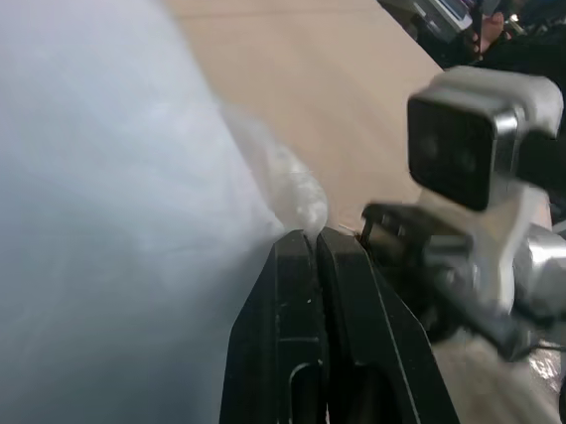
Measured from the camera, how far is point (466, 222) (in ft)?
0.494

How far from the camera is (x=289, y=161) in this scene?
123mm

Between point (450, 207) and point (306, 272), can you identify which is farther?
point (450, 207)

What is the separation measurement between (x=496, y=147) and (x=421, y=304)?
2.35 inches

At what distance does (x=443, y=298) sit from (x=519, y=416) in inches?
6.66

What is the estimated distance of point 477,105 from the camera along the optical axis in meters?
0.122

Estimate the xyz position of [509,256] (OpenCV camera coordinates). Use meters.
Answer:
(0.085, 0.017, 0.148)

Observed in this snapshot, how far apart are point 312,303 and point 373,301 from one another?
11mm

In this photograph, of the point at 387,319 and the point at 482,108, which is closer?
the point at 387,319

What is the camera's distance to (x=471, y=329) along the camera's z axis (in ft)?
0.414

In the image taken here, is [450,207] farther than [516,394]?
No

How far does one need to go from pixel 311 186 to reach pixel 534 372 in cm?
25.3

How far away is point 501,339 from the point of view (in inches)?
4.71

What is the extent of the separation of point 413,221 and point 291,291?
9.1 centimetres

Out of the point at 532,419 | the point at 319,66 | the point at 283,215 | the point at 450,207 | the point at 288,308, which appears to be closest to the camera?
the point at 288,308

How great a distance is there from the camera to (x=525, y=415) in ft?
0.794

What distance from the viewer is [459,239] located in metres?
0.143

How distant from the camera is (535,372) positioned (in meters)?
0.273

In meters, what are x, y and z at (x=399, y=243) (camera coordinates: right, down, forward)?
(0.042, 0.012, 0.142)

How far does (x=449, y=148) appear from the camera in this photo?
0.135 metres

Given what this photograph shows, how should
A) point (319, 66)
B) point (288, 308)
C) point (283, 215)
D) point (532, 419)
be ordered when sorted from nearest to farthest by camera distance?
point (288, 308) < point (283, 215) < point (532, 419) < point (319, 66)

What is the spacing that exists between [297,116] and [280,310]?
23.6 cm

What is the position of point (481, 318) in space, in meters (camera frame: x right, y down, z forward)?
(0.063, 0.034, 0.125)
